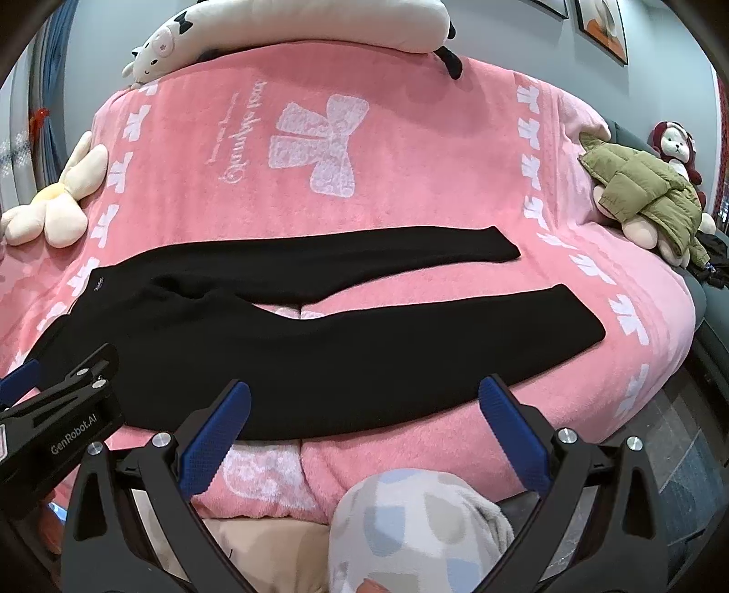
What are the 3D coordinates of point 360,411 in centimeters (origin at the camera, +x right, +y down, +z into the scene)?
(-0.1, 10.2, 23.6)

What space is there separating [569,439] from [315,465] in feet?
0.710

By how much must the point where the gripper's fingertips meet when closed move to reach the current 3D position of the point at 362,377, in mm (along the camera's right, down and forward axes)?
(0, 43, 138)

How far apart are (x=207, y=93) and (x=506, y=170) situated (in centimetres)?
80.2

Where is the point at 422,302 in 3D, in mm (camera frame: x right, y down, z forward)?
(79, 8, 361)

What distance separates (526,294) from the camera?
349mm

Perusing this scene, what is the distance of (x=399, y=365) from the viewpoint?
0.277 metres

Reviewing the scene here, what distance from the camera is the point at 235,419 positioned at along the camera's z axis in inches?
3.69

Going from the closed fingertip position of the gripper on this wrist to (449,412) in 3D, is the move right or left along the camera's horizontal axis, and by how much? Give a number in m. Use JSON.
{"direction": "right", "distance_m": 0.081}

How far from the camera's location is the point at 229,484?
187 mm

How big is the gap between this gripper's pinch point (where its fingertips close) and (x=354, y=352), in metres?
0.166

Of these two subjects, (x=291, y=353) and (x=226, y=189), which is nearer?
(x=291, y=353)

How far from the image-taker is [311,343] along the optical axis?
1.000 ft

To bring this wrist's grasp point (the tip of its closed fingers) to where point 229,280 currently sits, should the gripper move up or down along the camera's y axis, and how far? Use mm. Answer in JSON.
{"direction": "up", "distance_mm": 59}

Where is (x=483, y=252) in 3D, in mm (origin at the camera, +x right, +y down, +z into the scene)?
(209, -76, 448)

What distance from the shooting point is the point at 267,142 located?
54.0 cm

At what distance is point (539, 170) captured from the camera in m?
0.650

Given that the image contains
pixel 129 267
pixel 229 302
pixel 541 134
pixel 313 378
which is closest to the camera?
pixel 313 378

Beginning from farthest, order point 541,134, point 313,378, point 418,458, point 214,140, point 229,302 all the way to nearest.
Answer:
1. point 541,134
2. point 214,140
3. point 229,302
4. point 313,378
5. point 418,458

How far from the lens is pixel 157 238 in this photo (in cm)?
46.1

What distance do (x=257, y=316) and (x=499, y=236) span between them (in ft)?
1.493

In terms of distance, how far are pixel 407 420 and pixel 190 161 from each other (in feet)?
2.145

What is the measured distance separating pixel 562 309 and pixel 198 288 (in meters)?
0.504

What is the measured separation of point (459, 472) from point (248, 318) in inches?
11.43

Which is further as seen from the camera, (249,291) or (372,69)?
(372,69)

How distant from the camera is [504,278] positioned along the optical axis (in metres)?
0.398

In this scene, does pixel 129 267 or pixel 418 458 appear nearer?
pixel 418 458
